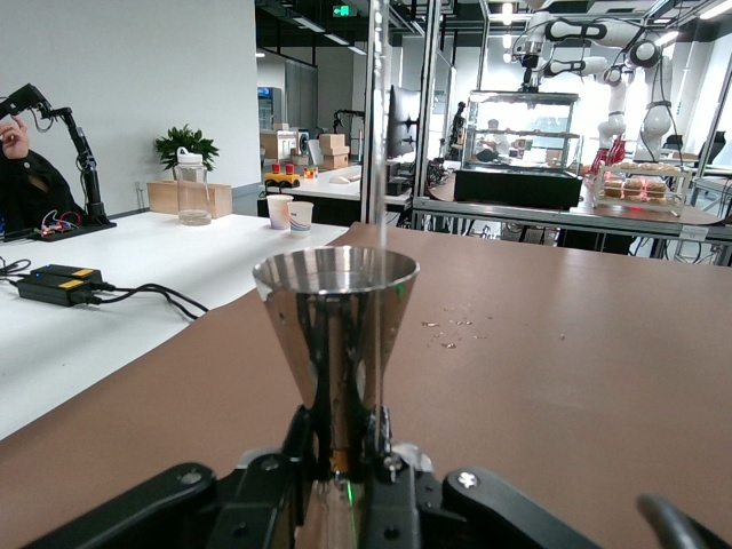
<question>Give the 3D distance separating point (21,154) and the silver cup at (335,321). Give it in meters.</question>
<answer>Around 1.686m, point to point.</answer>
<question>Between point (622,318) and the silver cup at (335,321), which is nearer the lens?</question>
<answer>It's the silver cup at (335,321).</answer>
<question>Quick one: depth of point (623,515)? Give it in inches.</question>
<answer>13.8in.</answer>
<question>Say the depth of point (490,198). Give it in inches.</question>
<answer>Its depth is about 71.2in.</answer>
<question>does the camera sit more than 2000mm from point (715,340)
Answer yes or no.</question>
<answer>no</answer>
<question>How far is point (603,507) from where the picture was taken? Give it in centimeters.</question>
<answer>The depth is 35.9cm.</answer>
